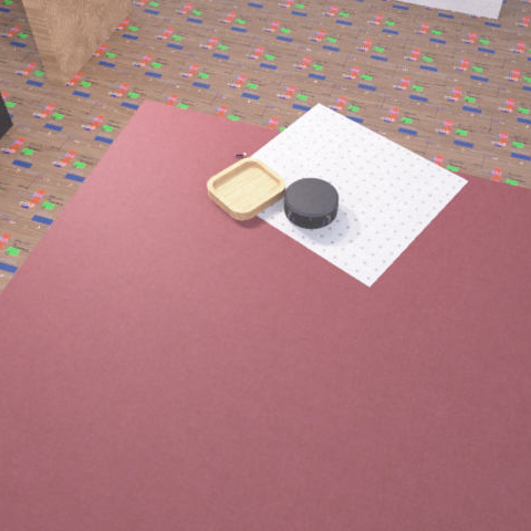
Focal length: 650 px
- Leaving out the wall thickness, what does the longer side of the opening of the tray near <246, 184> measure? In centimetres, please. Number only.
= 9.1
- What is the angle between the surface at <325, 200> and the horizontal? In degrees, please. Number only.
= 0
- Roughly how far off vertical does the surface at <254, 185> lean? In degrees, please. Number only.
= 90
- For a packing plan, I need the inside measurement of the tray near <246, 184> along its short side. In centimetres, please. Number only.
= 8.2
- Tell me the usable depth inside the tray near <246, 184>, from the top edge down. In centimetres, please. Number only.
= 1.0
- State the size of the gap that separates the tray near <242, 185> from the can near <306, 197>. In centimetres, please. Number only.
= 1.0
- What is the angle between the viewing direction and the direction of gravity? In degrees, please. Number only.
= 38
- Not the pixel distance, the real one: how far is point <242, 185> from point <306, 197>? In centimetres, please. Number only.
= 11.7
